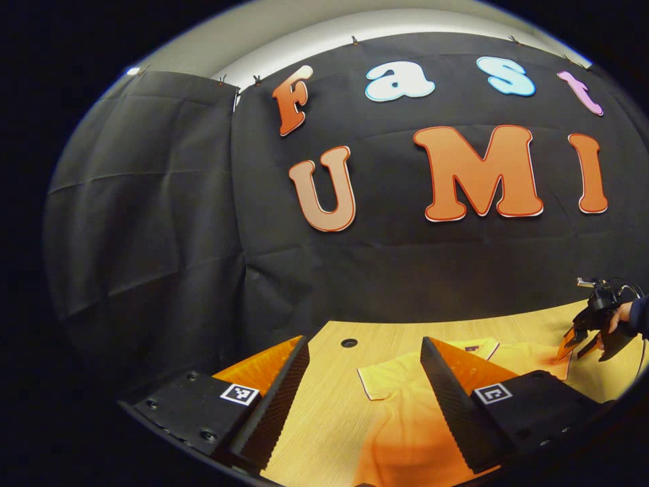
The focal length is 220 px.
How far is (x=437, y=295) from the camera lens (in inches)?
23.83

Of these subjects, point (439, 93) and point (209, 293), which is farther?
point (209, 293)

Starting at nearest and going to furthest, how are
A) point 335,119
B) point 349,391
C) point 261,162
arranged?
point 349,391
point 335,119
point 261,162

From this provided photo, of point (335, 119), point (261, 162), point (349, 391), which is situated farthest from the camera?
point (261, 162)

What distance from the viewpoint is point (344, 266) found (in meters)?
0.737

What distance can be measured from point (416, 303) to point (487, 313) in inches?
10.26

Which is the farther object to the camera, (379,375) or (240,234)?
(240,234)

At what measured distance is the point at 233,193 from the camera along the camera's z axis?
905mm

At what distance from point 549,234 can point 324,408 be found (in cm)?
77.9

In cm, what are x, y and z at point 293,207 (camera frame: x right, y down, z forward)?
(-11.6, -14.9, 77.9)

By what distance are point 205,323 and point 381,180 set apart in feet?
2.833

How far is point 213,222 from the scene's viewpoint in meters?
0.809

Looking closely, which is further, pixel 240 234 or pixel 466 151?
pixel 240 234

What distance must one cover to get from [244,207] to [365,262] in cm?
57.5

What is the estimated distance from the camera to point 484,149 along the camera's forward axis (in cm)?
42.1

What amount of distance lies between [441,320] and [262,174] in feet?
3.028

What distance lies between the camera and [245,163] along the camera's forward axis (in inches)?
33.50

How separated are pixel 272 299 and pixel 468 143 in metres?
0.956

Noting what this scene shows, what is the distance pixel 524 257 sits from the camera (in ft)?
1.377

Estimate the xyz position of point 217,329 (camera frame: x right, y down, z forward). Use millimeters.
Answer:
(-456, 385, 743)

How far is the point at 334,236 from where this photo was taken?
0.726 metres

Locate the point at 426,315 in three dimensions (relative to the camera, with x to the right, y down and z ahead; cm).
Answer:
(34.0, 28.1, 63.6)

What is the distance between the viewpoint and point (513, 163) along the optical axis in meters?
0.381
